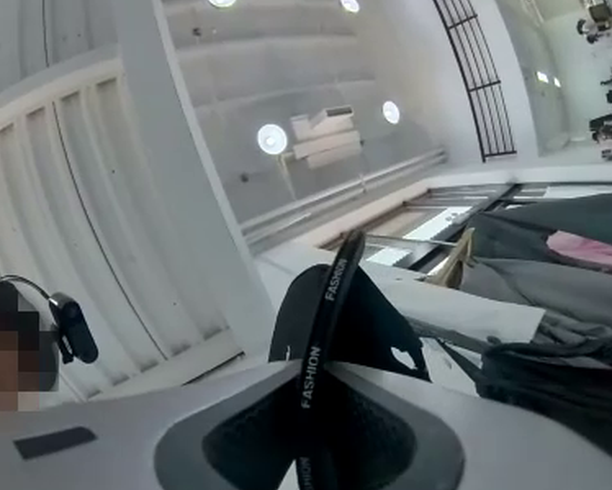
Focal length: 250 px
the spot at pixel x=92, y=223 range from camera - 122.7 cm
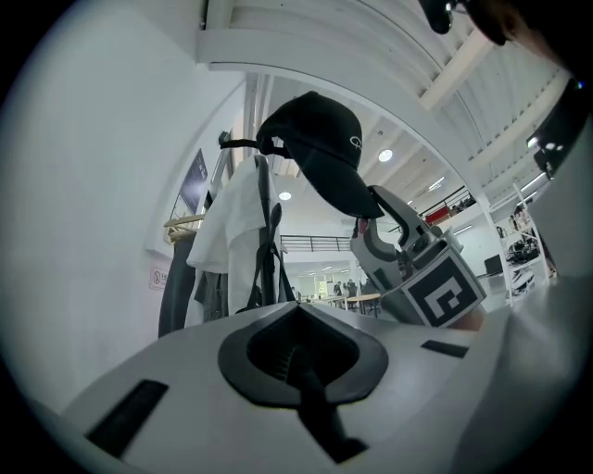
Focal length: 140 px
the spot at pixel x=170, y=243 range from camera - 63.1 cm
